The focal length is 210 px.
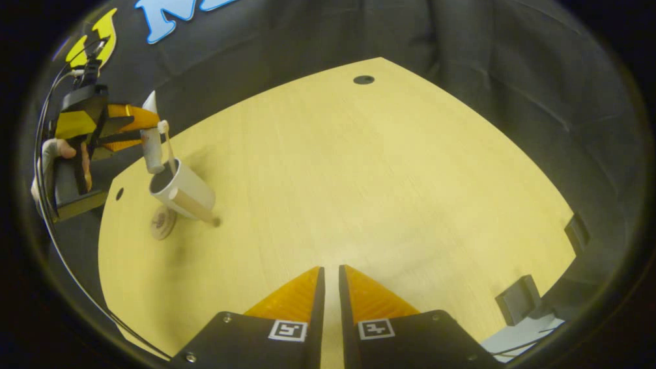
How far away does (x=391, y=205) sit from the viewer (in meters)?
0.264

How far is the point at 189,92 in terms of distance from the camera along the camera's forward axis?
1.610 ft

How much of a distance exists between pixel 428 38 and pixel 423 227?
667 mm

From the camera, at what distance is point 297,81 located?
1.814ft

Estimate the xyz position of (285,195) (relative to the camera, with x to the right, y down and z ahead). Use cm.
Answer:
(-6.4, 1.9, 31.1)

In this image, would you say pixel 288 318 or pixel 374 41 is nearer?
pixel 288 318

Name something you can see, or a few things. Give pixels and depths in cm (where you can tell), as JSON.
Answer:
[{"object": "table", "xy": [370, 183], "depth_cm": 29.0}, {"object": "cup", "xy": [182, 187]}]

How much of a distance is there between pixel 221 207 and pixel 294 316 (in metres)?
0.294

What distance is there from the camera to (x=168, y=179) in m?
0.291

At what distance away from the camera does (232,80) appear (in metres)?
0.510

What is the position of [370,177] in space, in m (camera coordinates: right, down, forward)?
(0.061, -0.010, 0.297)

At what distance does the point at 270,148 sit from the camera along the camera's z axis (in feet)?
1.264

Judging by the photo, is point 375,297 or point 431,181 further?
point 431,181

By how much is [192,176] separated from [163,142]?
1.706ft

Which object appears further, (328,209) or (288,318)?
(328,209)

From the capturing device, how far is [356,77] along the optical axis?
0.488 meters

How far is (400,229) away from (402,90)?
1.181 feet

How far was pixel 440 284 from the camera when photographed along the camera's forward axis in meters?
0.189
